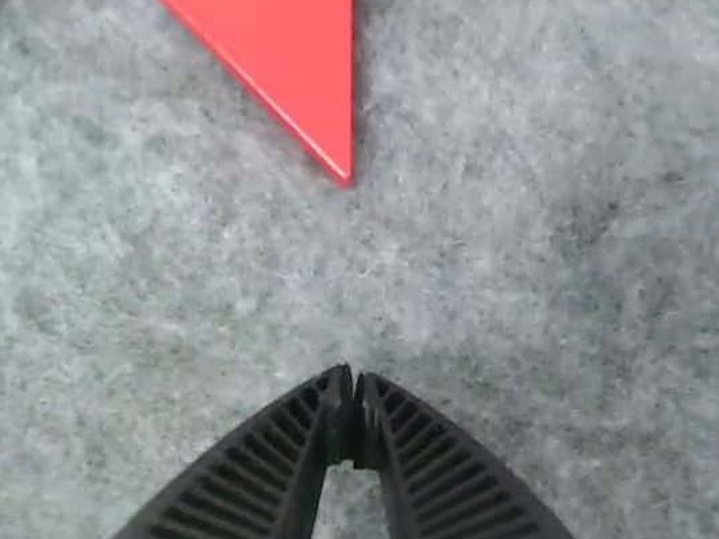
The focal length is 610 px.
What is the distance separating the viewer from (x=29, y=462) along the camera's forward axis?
0.130 meters

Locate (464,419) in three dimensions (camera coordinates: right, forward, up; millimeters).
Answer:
(24, 135, -34)

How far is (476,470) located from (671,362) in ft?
0.223

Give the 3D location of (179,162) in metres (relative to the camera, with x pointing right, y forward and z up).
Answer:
(-0.040, 0.139, 0.024)

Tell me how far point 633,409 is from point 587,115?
0.070 meters

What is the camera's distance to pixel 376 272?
138 mm

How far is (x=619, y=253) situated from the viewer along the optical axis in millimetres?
140

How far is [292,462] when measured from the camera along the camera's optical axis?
104 mm

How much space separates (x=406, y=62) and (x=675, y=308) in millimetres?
86

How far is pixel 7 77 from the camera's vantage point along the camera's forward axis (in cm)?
14.0

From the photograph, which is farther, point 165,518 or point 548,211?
point 548,211

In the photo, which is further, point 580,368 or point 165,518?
point 580,368

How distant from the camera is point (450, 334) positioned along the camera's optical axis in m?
0.137

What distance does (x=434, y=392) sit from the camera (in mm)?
135

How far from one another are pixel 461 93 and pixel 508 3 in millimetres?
25

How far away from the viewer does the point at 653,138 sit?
0.144 metres

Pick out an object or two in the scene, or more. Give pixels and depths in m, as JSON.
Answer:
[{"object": "red triangle", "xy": [279, 34], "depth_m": 0.137}]
